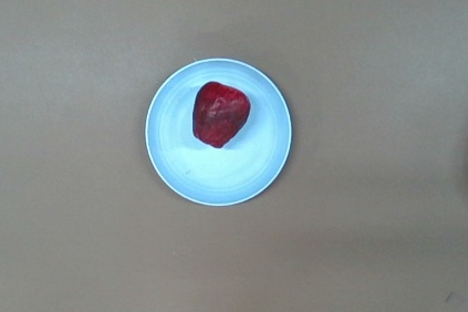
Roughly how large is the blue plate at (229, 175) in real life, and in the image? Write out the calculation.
Actual size ≈ 20.0 cm
Edge pixels: (218, 59), (218, 205)
Apparent size = 205 - 59 = 146 px
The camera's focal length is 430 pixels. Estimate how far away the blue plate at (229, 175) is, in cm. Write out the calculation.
Distance = focal length × actual size / apparent size = 430 × 20.0 / 146 = 58.9 cm
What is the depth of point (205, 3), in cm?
57.6
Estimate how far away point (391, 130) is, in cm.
59.3
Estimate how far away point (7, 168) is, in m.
0.641
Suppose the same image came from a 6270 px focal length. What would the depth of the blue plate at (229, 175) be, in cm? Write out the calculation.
Distance = focal length × actual size / apparent size = 6270 × 20.0 / 146 = 858.9 cm
